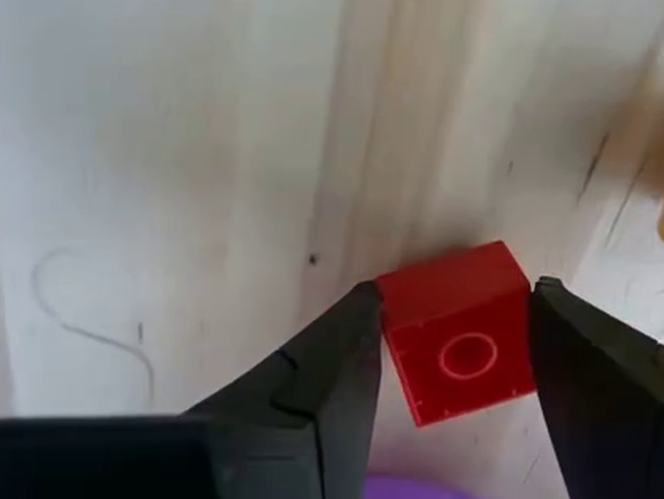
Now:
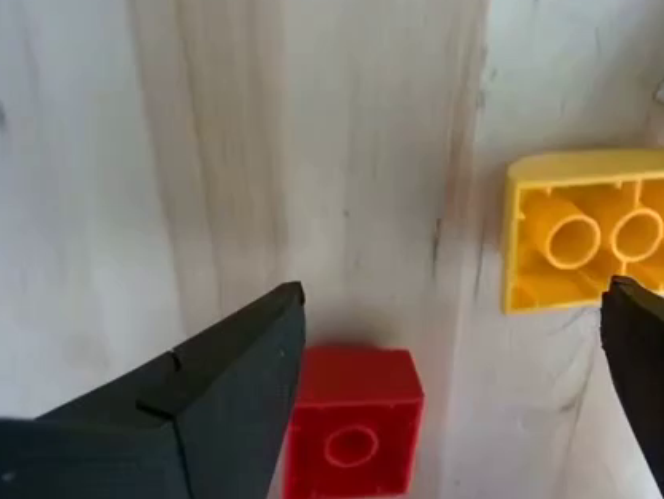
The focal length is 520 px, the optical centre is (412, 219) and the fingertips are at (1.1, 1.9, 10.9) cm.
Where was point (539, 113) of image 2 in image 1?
out of view
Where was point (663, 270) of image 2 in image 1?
out of view
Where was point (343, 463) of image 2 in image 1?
[462, 374]
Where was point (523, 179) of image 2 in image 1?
out of view
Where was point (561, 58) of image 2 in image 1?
out of view
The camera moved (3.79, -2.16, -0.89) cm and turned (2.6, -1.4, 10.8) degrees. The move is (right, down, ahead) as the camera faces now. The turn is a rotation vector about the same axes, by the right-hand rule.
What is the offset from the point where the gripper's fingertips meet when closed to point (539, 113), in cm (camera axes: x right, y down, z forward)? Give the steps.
Match in image 1: out of view, so can't triangulate
Estimated depth ≈ 12.4 cm
Right of the camera = (x - centre x) · depth / focal length = (539 - 412) · 12.4 / 520 = 3.0 cm
Down from the camera = (y - centre y) · depth / focal length = (113 - 219) · 12.4 / 520 = -2.5 cm
From the fingertips = (right, down, depth) - fingertips = (3.0, -2.5, 12.4) - (1.1, 1.9, 10.9) = (1.9, -4.4, 1.5) cm
Between the fingers? no
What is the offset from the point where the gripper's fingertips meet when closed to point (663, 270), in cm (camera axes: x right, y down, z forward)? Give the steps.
Match in image 1: out of view, so can't triangulate
Estimated depth ≈ 12.6 cm
Right of the camera = (x - centre x) · depth / focal length = (663 - 412) · 12.6 / 520 = 6.1 cm
Down from the camera = (y - centre y) · depth / focal length = (270 - 219) · 12.6 / 520 = 1.2 cm
From the fingertips = (right, down, depth) - fingertips = (6.1, 1.2, 12.6) - (1.1, 1.9, 10.9) = (5.0, -0.7, 1.7) cm
Between the fingers? no
